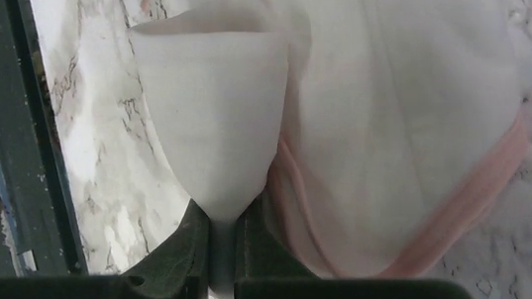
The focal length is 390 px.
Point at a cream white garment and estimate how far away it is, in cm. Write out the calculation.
Pixel: (385, 37)
Edges: (177, 176), (511, 58)
Apparent size = sqrt((511 - 177)^2 + (176 - 58)^2) = 354 px
Real size ≈ 9.4 cm
Distance = focal length * real size / apparent size = 390 * 9.4 / 354 = 10.4 cm
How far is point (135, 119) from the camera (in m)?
0.185
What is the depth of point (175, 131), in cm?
11.3
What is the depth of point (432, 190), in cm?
11.4
